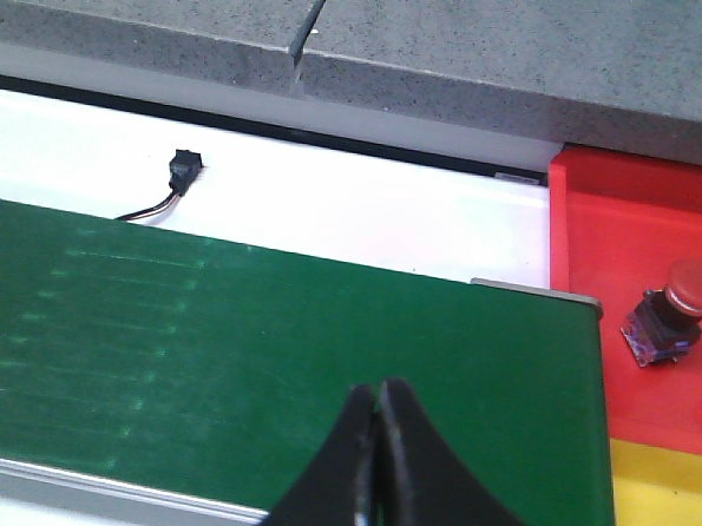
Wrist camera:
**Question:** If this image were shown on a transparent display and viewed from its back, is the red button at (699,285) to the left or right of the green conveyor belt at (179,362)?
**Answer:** Left.

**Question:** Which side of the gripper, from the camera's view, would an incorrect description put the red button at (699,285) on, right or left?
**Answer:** Left.

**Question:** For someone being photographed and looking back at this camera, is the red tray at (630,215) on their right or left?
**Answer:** Left.

